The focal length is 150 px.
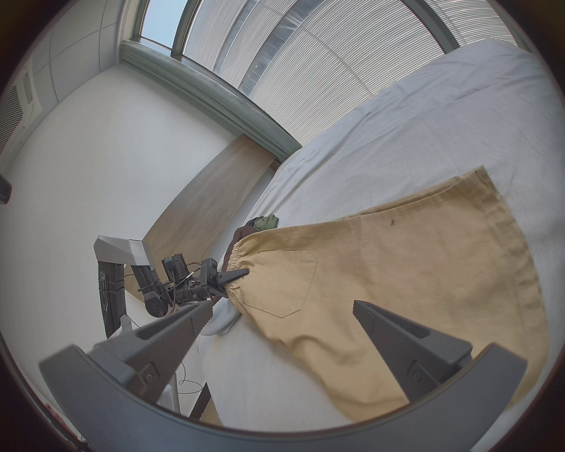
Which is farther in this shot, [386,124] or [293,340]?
[386,124]

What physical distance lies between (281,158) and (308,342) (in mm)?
1417

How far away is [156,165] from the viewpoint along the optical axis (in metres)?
0.865

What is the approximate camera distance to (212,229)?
0.953 m

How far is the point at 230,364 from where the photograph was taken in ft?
0.876

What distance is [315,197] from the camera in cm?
44.9

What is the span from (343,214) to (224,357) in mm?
452

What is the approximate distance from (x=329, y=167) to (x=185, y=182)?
982 millimetres

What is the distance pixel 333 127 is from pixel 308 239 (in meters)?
0.889

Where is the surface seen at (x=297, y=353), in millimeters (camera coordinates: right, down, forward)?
(19, 156, 154)

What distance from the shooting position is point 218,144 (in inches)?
45.96

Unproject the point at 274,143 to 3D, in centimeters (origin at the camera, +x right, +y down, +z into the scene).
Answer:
(-6.5, -72.2, 123.4)

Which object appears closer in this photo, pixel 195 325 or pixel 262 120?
pixel 195 325

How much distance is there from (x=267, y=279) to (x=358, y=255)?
15.4cm

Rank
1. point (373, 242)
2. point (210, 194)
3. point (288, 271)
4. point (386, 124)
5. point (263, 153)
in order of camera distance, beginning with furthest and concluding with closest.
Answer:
1. point (263, 153)
2. point (210, 194)
3. point (386, 124)
4. point (288, 271)
5. point (373, 242)

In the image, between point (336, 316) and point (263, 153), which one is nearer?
point (336, 316)

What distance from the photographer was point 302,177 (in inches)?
23.91

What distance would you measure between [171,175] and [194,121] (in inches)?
23.41

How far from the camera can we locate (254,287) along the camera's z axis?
0.260 metres

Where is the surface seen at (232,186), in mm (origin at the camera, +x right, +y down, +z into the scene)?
(-371, -301, 1099)

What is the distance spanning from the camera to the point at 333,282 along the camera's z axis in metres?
0.189

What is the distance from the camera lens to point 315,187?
48.9 cm

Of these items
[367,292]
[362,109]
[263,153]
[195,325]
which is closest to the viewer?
[195,325]
